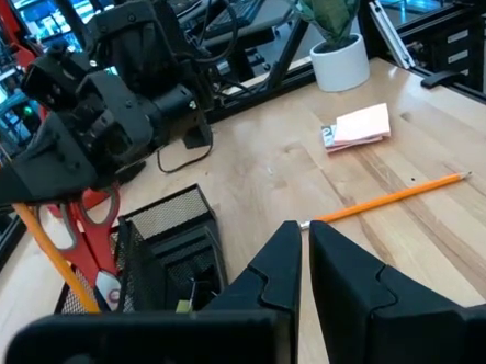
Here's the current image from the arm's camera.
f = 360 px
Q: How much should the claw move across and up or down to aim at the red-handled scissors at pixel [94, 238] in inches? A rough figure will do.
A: 6 inches to the left and 4 inches down, roughly.
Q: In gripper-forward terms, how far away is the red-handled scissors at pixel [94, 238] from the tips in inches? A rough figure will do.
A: Looks like 6 inches.
